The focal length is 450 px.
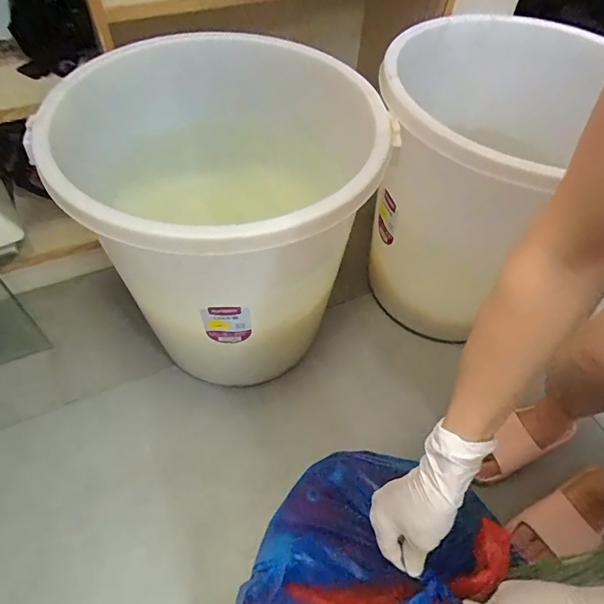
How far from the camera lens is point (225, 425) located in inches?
32.50

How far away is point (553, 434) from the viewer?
80.4 centimetres

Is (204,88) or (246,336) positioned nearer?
(246,336)

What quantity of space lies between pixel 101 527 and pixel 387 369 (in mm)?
581

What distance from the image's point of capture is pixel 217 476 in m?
0.773

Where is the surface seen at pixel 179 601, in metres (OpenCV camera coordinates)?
(-0.184, 0.449, 0.672)

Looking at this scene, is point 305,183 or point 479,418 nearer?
point 479,418

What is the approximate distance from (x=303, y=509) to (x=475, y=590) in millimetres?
254

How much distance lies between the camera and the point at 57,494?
0.751 meters

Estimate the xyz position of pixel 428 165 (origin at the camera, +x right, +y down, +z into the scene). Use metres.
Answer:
(0.178, -0.192, 0.630)

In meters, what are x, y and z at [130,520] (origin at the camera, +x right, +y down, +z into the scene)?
(-0.279, 0.355, 0.728)

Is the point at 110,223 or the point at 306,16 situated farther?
the point at 306,16

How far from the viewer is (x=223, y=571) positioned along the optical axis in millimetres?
692

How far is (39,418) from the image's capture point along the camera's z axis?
82.9 centimetres

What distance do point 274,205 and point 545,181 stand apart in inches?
18.55

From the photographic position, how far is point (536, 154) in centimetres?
96.1

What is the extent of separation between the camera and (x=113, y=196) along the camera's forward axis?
63.8 cm

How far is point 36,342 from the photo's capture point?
892 millimetres

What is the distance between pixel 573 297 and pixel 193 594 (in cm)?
66.9

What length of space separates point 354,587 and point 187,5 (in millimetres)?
794

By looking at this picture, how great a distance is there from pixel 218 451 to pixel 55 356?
0.385m

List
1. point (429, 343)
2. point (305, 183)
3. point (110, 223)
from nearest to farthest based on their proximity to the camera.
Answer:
1. point (110, 223)
2. point (305, 183)
3. point (429, 343)

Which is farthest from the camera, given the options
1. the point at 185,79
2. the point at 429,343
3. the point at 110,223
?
the point at 429,343
